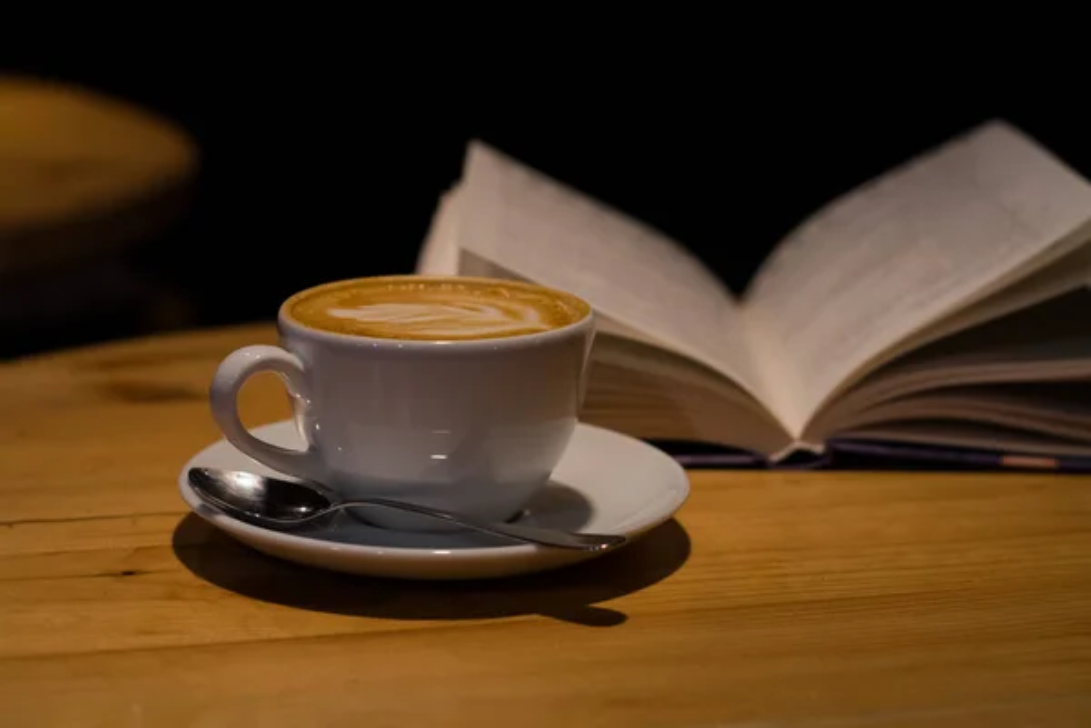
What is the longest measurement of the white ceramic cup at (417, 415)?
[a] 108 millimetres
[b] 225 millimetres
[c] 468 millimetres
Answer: [a] 108 millimetres
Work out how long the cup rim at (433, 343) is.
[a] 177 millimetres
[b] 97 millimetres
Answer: [b] 97 millimetres
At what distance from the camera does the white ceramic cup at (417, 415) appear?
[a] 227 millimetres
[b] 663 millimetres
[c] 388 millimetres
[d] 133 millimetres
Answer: [b] 663 millimetres
